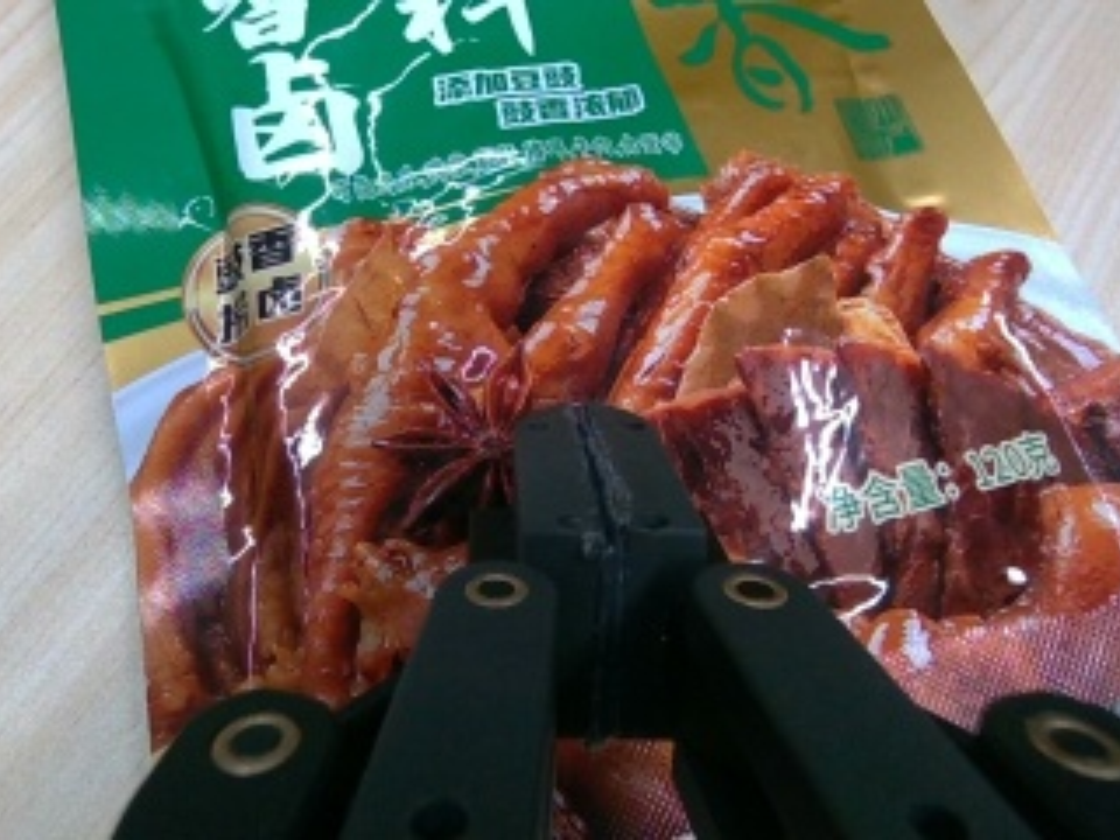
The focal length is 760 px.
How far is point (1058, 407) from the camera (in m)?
0.123
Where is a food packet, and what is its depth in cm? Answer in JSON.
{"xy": [463, 211], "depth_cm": 12.6}
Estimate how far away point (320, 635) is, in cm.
10.8
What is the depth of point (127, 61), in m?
0.136
